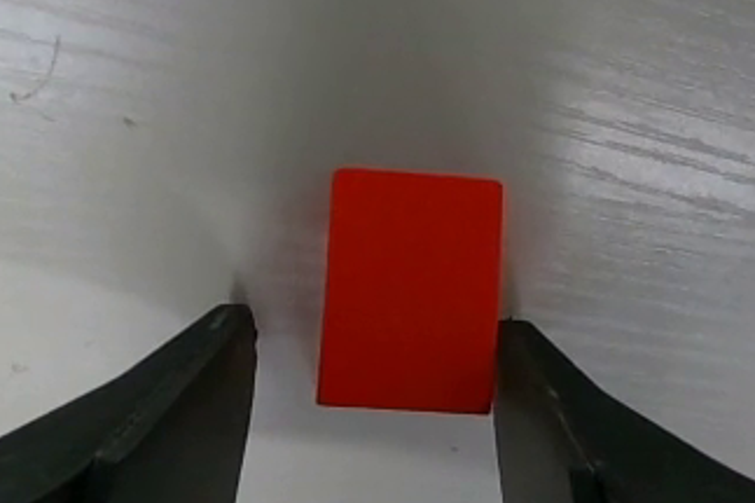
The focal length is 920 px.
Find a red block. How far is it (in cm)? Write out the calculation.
Position in the image: (417, 237)
Opposite edges: (404, 408), (419, 174)
Apparent size = √((419 − 404)² + (408 − 174)²) = 234 px
Real size ≈ 3.6 cm
Depth = focal length × real size ÷ apparent size = 920 × 3.6 ÷ 234 = 14.2 cm
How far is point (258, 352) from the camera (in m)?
0.156
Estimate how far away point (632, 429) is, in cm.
9.5
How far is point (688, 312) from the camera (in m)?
0.152
